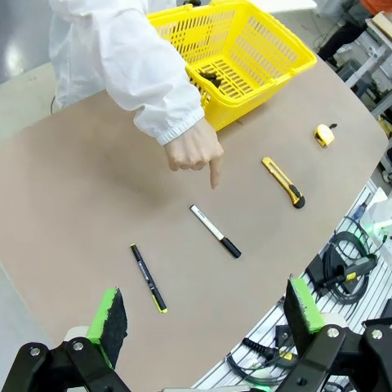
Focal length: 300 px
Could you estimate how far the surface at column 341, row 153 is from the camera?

0.796m

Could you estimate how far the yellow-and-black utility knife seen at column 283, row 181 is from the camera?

0.670m

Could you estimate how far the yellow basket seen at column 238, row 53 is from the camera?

0.742m

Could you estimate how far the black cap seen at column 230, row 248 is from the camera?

0.566m

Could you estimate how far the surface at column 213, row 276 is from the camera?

0.542m

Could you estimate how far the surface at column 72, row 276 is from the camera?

0.464m

